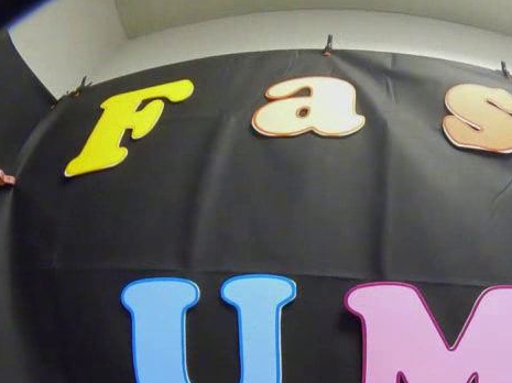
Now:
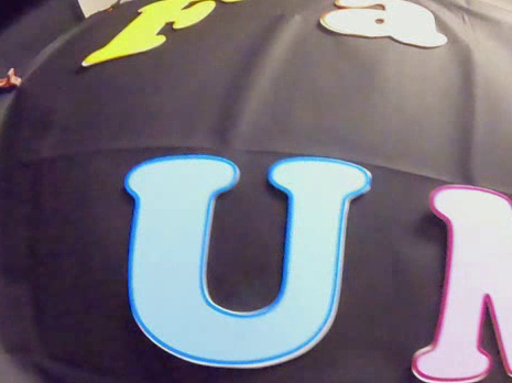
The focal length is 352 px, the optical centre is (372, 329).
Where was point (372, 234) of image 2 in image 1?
[305, 328]
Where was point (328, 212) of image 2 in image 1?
[267, 319]
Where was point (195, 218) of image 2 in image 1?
[174, 328]
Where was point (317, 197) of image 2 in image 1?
[257, 308]
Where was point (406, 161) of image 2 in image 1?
[325, 265]
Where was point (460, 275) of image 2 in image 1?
[374, 360]
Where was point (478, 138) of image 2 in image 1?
[389, 228]
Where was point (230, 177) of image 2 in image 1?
[194, 295]
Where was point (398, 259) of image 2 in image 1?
[327, 347]
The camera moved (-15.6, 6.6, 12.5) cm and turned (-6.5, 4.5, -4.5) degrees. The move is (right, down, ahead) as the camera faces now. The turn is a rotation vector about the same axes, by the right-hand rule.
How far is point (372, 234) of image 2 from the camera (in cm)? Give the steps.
In image 1: (305, 328)
Lens distortion: too large to triangulate
Depth by eye ≈ 43.0 cm
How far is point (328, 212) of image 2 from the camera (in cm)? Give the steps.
In image 1: (267, 319)
Lens distortion: too large to triangulate
Depth by eye ≈ 41.2 cm
